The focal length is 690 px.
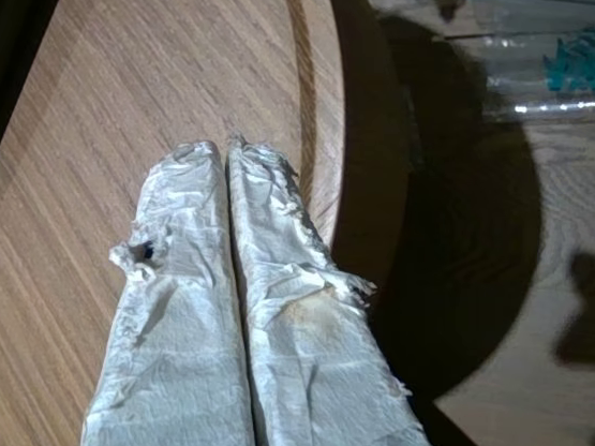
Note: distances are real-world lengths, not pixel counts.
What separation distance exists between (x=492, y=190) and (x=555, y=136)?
83 mm

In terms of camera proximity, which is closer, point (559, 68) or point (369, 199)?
point (369, 199)

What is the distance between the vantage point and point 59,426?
29.7 centimetres

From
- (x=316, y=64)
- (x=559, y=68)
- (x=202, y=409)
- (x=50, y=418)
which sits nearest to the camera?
(x=202, y=409)

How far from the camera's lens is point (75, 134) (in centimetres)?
28.4

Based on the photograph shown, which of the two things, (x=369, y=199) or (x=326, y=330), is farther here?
(x=369, y=199)

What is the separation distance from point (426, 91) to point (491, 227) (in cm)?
16.9

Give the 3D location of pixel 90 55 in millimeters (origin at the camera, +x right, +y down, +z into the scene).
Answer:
(-87, -71, 280)

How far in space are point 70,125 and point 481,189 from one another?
608 millimetres

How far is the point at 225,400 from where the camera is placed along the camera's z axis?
0.270 ft

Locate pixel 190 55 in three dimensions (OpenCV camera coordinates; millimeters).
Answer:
(-42, -65, 264)

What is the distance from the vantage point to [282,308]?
0.306 ft

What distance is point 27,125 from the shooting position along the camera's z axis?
0.958 ft

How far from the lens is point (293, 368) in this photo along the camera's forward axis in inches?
3.45

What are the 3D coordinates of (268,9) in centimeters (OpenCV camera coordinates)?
(-1.1, -7.8, 25.2)

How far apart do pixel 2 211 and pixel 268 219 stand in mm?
234

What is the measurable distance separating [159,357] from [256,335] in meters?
0.01

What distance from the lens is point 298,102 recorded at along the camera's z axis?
0.25 metres

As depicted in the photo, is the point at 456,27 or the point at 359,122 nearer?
the point at 359,122

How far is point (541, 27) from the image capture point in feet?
2.32

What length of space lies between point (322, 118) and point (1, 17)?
0.14 meters

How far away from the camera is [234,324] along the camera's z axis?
9.1cm

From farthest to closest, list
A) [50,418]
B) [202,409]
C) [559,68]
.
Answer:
[559,68]
[50,418]
[202,409]
